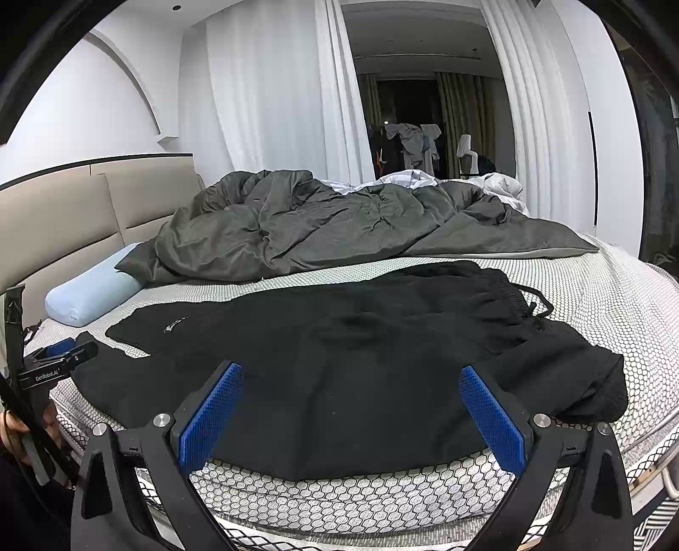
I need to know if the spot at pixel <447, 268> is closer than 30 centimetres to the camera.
No.

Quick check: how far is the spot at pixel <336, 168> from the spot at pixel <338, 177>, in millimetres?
70 millimetres.

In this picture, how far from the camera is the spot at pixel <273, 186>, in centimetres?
95.2 centimetres.

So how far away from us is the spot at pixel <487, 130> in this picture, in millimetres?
3007 millimetres.

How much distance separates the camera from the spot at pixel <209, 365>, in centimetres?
30.1 centimetres.

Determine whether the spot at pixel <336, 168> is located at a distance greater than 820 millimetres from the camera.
Yes.

